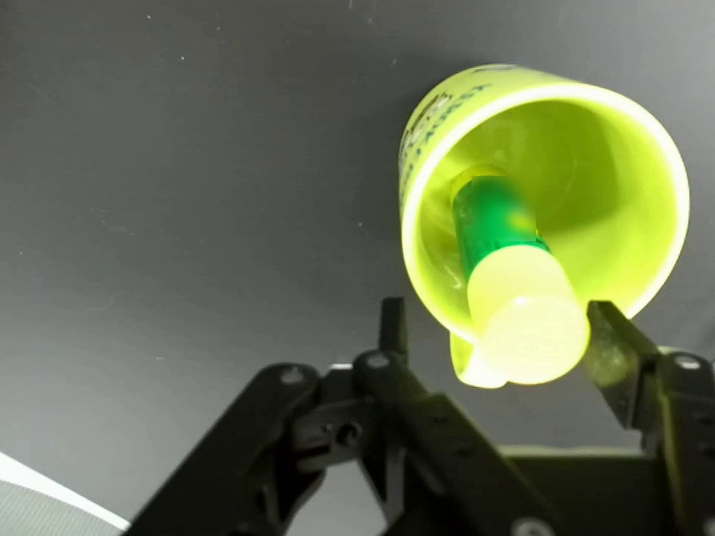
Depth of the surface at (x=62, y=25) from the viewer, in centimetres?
roughly 23.6 centimetres
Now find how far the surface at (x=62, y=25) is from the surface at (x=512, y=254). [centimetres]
roughly 20.7 centimetres
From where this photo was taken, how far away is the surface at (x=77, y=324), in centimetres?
roughly 29.8 centimetres
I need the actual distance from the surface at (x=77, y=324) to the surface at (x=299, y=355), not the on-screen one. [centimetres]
roughly 11.6 centimetres
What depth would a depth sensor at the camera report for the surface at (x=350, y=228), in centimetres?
roughly 26.7 centimetres
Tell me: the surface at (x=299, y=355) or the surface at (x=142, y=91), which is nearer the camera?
the surface at (x=142, y=91)
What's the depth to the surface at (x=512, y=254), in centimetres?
roughly 16.0 centimetres
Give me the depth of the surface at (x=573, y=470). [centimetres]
roughly 9.0 centimetres
